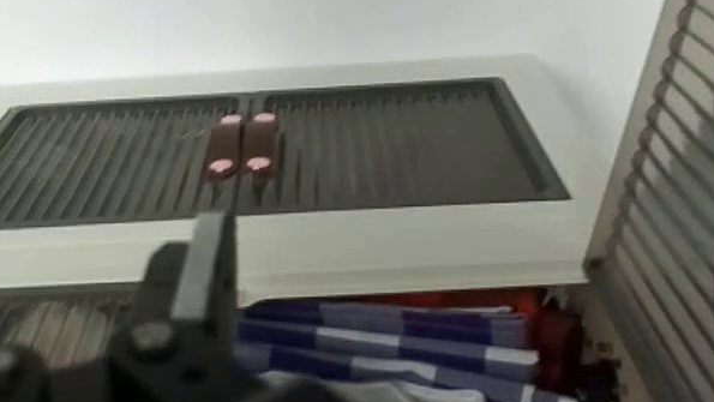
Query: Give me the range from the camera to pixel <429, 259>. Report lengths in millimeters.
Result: 461
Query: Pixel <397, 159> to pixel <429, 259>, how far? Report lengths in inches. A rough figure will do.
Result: 5
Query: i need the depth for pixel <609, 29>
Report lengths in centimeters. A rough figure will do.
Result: 73
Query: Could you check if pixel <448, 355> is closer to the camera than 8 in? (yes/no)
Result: no
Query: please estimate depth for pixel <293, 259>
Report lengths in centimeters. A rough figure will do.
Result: 47
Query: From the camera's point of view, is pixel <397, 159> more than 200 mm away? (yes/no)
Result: yes
